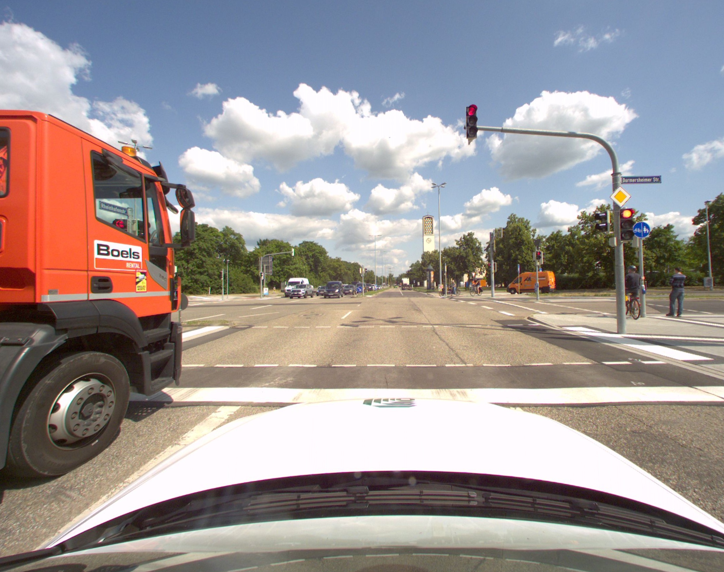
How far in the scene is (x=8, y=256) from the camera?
8.47ft

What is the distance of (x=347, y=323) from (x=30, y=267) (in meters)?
8.85

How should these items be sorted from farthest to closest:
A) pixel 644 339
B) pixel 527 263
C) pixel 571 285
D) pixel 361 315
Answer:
pixel 527 263
pixel 571 285
pixel 361 315
pixel 644 339

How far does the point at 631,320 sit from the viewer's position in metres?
10.0

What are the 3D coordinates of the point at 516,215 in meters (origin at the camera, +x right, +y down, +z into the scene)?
(27.33, -12.21, 53.78)

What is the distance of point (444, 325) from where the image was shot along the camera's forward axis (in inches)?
406

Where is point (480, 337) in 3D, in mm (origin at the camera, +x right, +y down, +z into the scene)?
(3108, 1315, 8123)

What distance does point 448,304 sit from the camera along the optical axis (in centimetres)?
1842

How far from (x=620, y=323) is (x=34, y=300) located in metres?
12.7

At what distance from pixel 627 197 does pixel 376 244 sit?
165 ft

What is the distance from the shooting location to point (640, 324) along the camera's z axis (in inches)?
358

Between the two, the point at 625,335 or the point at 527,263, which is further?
the point at 527,263

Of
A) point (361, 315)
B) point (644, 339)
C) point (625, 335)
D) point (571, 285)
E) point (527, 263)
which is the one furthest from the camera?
point (527, 263)

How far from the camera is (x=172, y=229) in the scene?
4.06 metres

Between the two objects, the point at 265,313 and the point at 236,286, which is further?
the point at 236,286

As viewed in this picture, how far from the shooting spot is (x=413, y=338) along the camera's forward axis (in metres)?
8.11

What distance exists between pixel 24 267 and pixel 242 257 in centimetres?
6472

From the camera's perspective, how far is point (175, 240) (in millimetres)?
4057

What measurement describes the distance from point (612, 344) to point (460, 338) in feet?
11.0

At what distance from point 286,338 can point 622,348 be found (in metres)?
7.79

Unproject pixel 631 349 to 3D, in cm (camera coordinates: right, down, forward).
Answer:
(562, 130, 624)

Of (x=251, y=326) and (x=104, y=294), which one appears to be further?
(x=251, y=326)

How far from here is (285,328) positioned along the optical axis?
1026 centimetres
